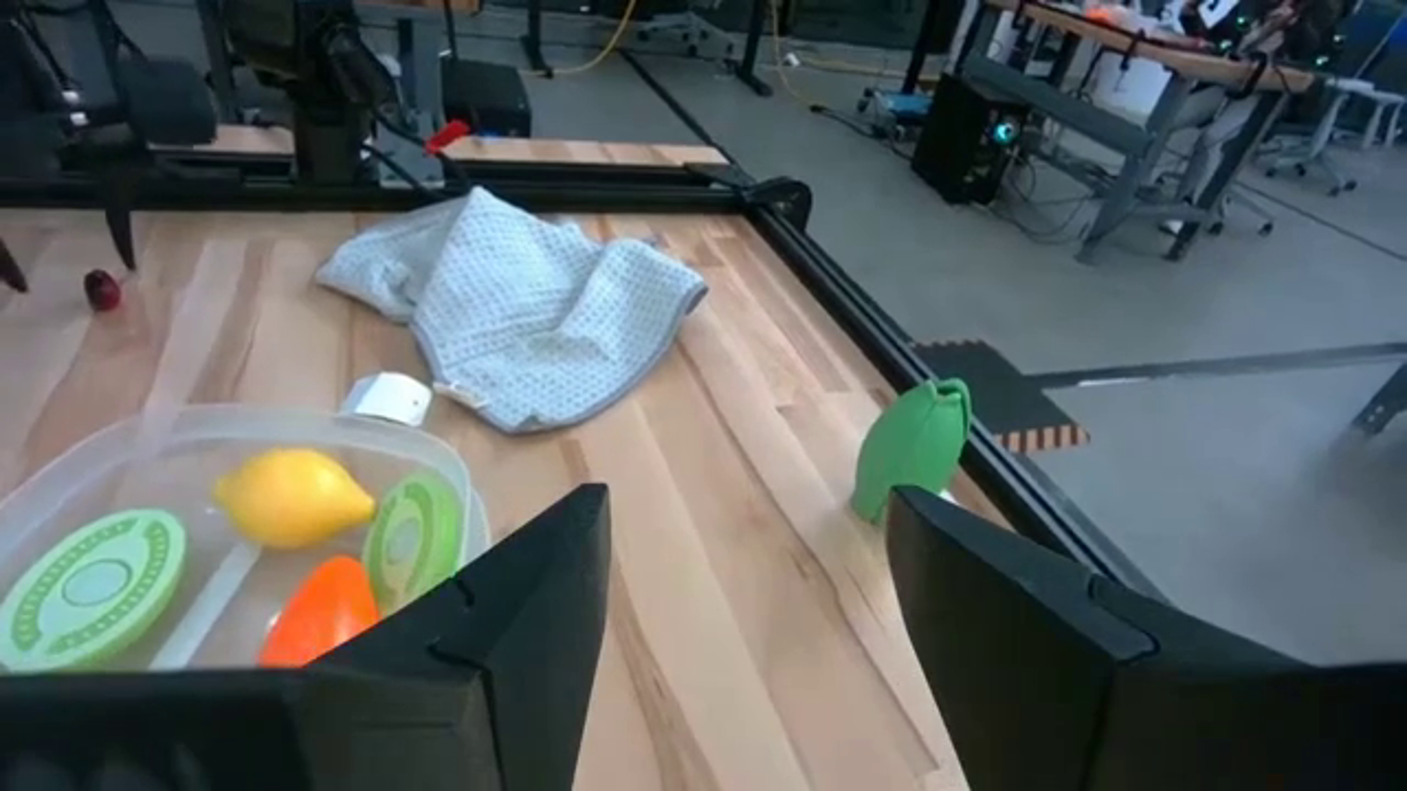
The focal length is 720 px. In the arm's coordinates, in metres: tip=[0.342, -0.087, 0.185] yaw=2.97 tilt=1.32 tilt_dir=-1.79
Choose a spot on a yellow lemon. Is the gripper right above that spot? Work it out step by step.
Yellow lemon: at (291, 497)
Where the gripper would land: below the picture
Gap right in the picture ≈ -0.159 m
Gap up in the picture ≈ 0.141 m
Picture right, in the arm's axes = (cos(yaw), sin(yaw)) = (cos(2.97), sin(2.97)) = (-0.985, 0.171)
Picture up, in the arm's axes = (-sin(yaw), cos(yaw)) = (-0.171, -0.985)
Move = gap right × picture right + gap up × picture up = -0.159 × (-0.985, 0.171) + 0.141 × (-0.171, -0.985) = (0.133, -0.166) m
Goal = tip + move = (0.342, -0.087) + (0.133, -0.166) = (0.475, -0.253) m
Length of the move = √(0.133² + (-0.166)²) = 0.213 m
Lined up (within 0.02 m)? 0.213 ≥ 0.02, so no
